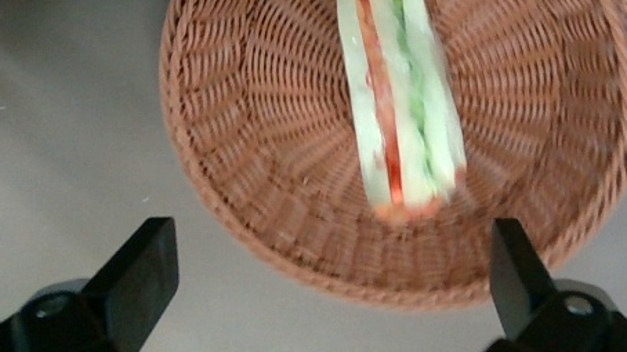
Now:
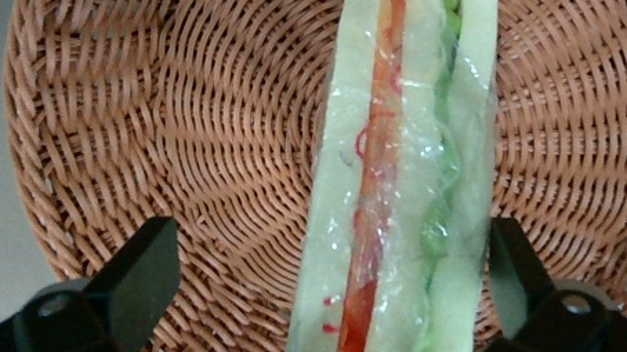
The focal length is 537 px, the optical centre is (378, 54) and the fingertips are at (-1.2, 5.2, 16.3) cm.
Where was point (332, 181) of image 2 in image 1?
[359, 101]
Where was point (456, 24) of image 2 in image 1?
[399, 2]
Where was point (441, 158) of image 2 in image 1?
[410, 72]
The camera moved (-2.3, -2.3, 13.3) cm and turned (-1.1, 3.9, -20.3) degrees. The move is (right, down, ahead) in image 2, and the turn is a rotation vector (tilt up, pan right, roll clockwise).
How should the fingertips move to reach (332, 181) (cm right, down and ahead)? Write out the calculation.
Same point in image 1: (359, 101)
Lens distortion: small
With the camera's turn undone = (359, 101) rotated by (1.1, -3.9, 20.3) degrees = (310, 75)
Shift in y = 75 - 181 = -106 px
Pixels from centre = 75 - 54 = 21 px
Depth = (focal length * move down - pixels from centre * move ahead) / shift = (537 * (-2.3) - 21 * 13.3) / (-106) = (-1235.1 - 279.3) / (-106) = -1514.4 / (-106) = 14.3 cm
Right of the camera = (x - centre x) * depth / focal length = (332 - 378) * 14.3 / 537 = -1.2 cm
Down from the camera = (y - centre y) * depth / focal length = (181 - 54) * 14.3 / 537 = 3.4 cm
Offset = (right, down, depth) - fingertips = (-1.2, 3.4, 14.3) - (-1.2, 5.2, 16.3) = (0.0, -1.8, -2.0) cm
If I closed now, would that point be between the fingertips? no
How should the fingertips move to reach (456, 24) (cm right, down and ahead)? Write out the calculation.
Same point in image 1: (399, 2)
Lens distortion: small
With the camera's turn undone = (399, 2) rotated by (1.1, -3.9, 20.3) degrees = (382, -4)
Shift in x = 382 - 456 = -74 px
Pixels from centre = 382 - 378 = 4 px
Depth = (focal length * move right - pixels from centre * move ahead) / shift = (537 * (-2.3) - 4 * 13.3) / (-74) = (-1235.1 - 53.2) / (-74) = -1288.3 / (-74) = 17.4 cm
Right of the camera = (x - centre x) * depth / focal length = (456 - 378) * 17.4 / 537 = 2.5 cm
Down from the camera = (y - centre y) * depth / focal length = (24 - 54) * 17.4 / 537 = -1.0 cm
Offset = (right, down, depth) - fingertips = (2.5, -1.0, 17.4) - (-1.2, 5.2, 16.3) = (3.7, -6.2, 1.1) cm
If I closed now, would that point be between the fingertips? no
